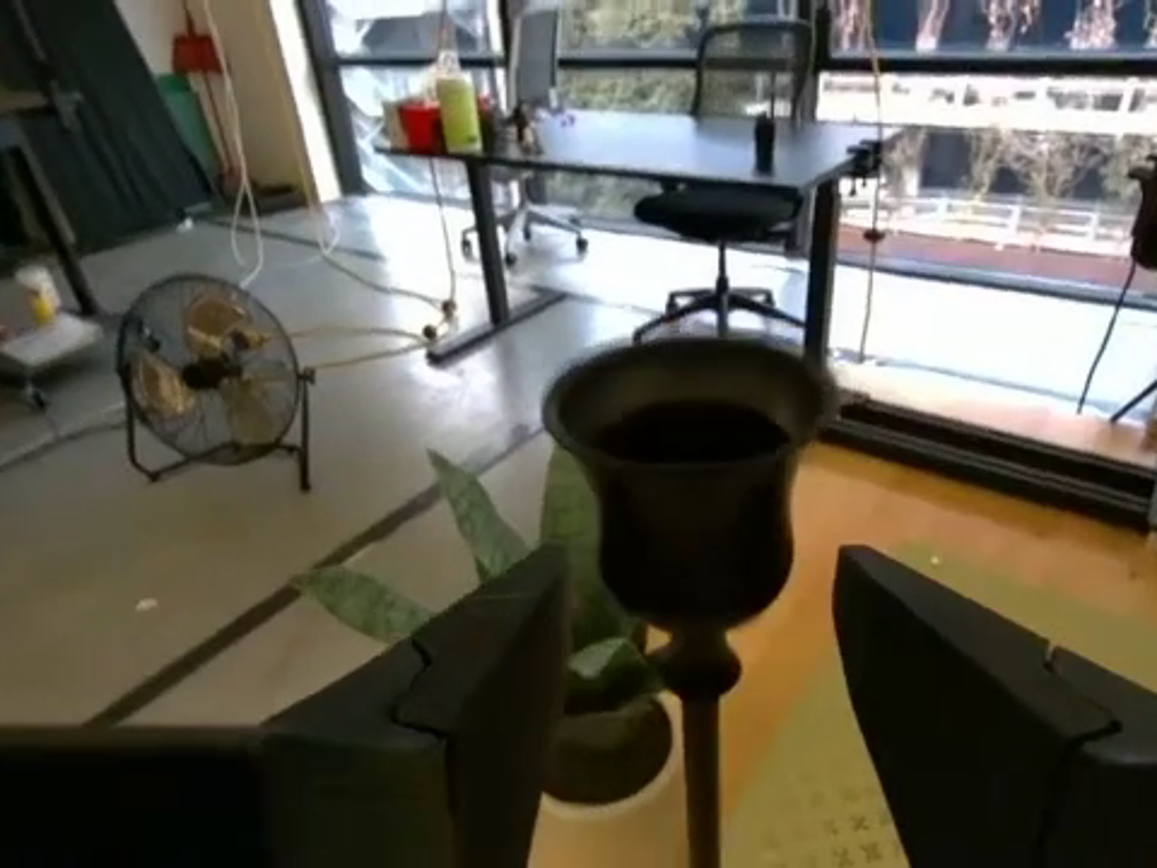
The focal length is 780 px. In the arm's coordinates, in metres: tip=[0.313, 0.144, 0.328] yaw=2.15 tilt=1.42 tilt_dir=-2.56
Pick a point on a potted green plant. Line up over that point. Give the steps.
Potted green plant: pixel (613, 731)
Where the gripper would land: (701, 577)
Error right in the image ≈ -0.025 m
Error up in the image ≈ 0.169 m, ignoring height (the point only appears below the landing spot because of the viewpoint)
Image right, in the arm's axes = (cos(yaw), sin(yaw)) = (cos(2.15), sin(2.15)) = (-0.547, 0.837)
Image up, in the arm's axes = (-sin(yaw), cos(yaw)) = (-0.837, -0.547)
Move = error right * image right + error up * image up = -0.025 * (-0.547, 0.837) + 0.169 * (-0.837, -0.547) = (-0.128, -0.113) m
Goal = tip + move = (0.313, 0.144) + (-0.128, -0.113) = (0.185, 0.031) m
Distance to move = sqrt((-0.128)^2 + (-0.113)^2) = 0.171 m
Lined up before the move (within 0.02 m)? 0.171 >= 0.02, so no
